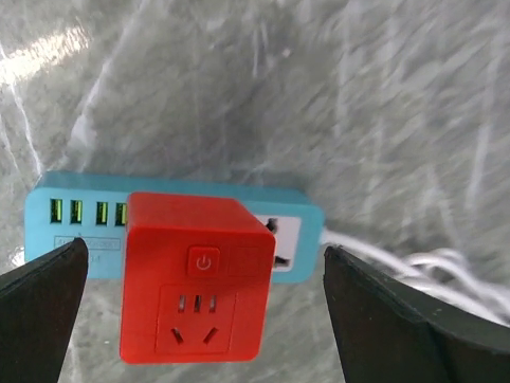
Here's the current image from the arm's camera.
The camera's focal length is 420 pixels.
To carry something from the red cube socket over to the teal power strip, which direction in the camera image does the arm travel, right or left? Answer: left
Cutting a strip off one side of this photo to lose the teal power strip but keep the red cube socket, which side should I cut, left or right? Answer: left
